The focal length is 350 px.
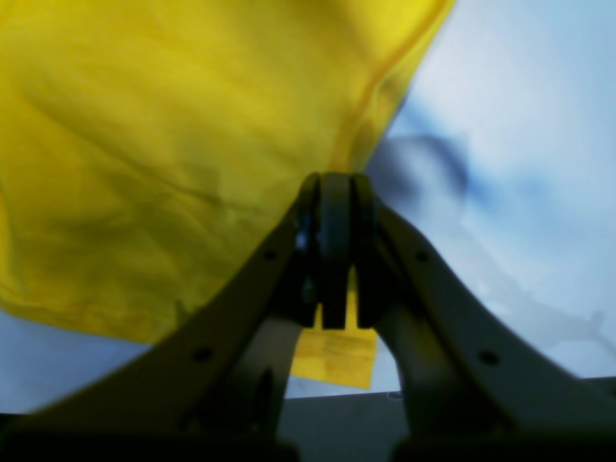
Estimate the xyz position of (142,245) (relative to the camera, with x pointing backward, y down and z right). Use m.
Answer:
(-0.161, 0.006, -0.071)

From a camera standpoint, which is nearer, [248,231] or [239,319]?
[239,319]

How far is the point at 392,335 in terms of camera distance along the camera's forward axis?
8.6cm

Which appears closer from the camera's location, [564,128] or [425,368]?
[425,368]

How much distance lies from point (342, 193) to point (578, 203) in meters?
0.09

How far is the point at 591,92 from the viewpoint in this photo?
106 millimetres

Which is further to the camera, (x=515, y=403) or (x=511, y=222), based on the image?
(x=511, y=222)

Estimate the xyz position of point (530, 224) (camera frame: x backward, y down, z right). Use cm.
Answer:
(-12.6, -0.2, 8.5)

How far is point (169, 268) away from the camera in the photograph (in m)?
0.16

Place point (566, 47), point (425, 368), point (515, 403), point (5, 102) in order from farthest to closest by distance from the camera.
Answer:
point (5, 102) → point (566, 47) → point (425, 368) → point (515, 403)

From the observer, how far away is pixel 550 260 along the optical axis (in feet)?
0.43

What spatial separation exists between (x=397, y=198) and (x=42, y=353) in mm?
195

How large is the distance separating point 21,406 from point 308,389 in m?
0.17

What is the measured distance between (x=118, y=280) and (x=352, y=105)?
12.9cm

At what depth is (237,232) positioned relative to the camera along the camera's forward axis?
152 mm

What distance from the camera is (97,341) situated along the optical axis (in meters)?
0.18

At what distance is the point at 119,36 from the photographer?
0.421 ft

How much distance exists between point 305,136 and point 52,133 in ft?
0.33

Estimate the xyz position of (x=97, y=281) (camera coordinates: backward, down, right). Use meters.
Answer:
(-0.169, 0.023, -0.094)

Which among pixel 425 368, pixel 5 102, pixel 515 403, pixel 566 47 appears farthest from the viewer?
pixel 5 102

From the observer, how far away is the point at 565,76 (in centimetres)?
10.5

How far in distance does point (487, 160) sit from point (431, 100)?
2.9cm

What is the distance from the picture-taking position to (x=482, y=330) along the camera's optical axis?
0.06m
